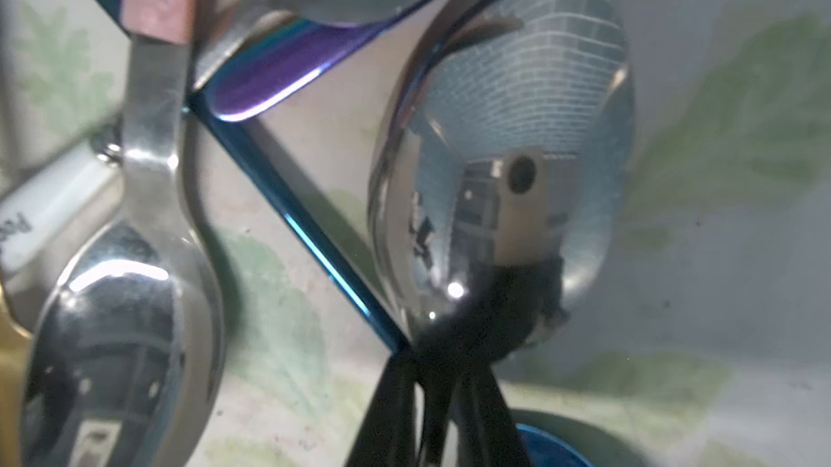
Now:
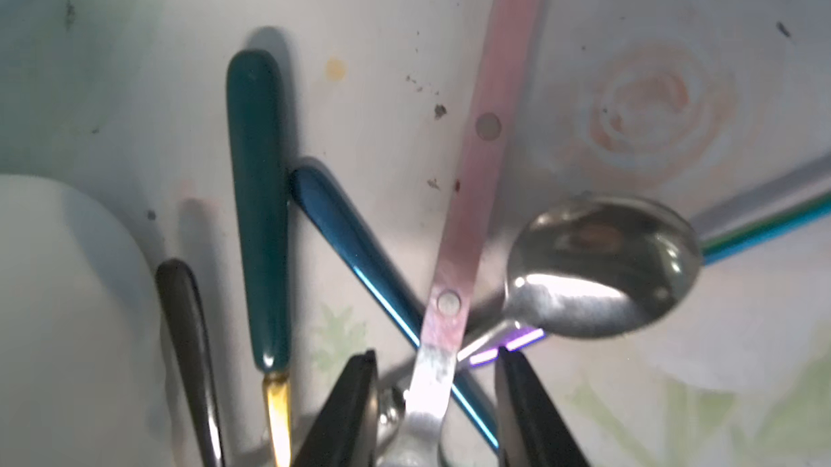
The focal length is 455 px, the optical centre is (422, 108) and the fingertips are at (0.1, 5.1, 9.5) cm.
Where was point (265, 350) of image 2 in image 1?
out of view
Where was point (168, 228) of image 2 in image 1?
out of view
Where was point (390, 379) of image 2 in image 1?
[118, 108]
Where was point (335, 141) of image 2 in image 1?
out of view
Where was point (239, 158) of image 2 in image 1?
out of view
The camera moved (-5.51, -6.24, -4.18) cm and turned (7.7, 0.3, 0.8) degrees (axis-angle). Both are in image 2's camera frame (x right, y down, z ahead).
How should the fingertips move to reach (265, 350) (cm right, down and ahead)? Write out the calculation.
In image 1: out of view, so can't triangulate
Depth ≈ 13.1 cm
Right of the camera ≈ -4.5 cm
Down from the camera ≈ 6.5 cm
Offset = (right, down, depth) - fingertips = (-4.5, 6.5, 13.1) - (0.1, 5.1, 9.5) = (-4.6, 1.4, 3.6) cm
Between the fingers? no
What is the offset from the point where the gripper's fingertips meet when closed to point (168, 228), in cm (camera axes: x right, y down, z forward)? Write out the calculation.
In image 1: out of view, so can't triangulate
Depth ≈ 14.4 cm
Right of the camera ≈ -8.1 cm
Down from the camera ≈ 3.5 cm
Offset = (right, down, depth) - fingertips = (-8.1, 3.5, 14.4) - (0.1, 5.1, 9.5) = (-8.2, -1.6, 4.9) cm
Between the fingers? no
